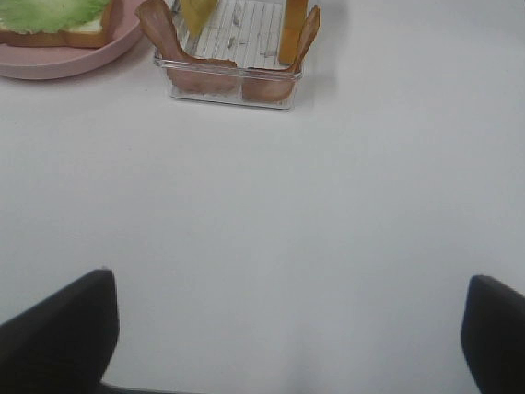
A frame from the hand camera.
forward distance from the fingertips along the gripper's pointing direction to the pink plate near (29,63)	33.1 cm
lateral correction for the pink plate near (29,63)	Left: 23.0 cm
